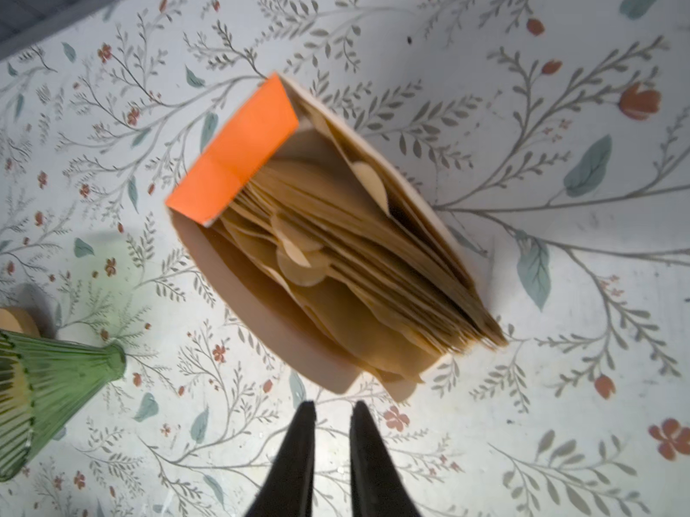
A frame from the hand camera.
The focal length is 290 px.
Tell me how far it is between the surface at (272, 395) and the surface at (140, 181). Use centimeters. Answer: Around 21.0 centimeters.
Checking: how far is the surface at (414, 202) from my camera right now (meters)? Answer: Around 0.091 meters.
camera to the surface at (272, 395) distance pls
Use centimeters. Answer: Around 21.0 centimeters.
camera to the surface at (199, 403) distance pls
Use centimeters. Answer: Around 23.2 centimeters.
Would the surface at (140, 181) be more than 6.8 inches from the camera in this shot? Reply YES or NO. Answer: YES.
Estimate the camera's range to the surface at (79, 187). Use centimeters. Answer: Around 28.1 centimeters.
